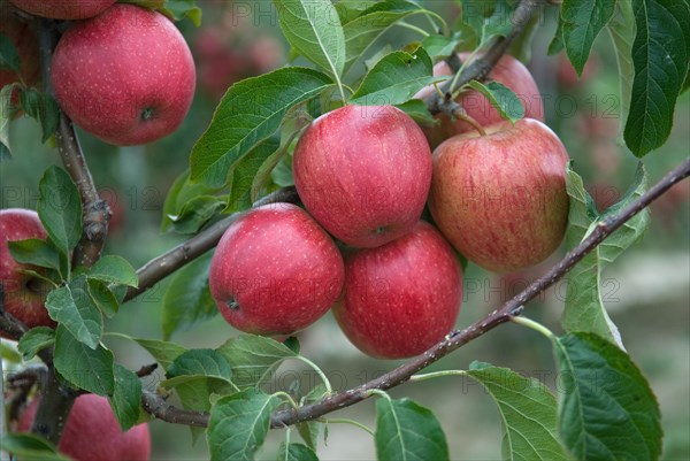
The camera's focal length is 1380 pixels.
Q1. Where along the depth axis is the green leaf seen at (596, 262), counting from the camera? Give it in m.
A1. 0.684 m

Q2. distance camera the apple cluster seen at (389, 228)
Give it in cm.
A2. 71.5 cm

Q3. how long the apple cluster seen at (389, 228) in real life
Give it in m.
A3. 0.199 m

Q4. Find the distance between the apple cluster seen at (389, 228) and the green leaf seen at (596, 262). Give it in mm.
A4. 108 mm

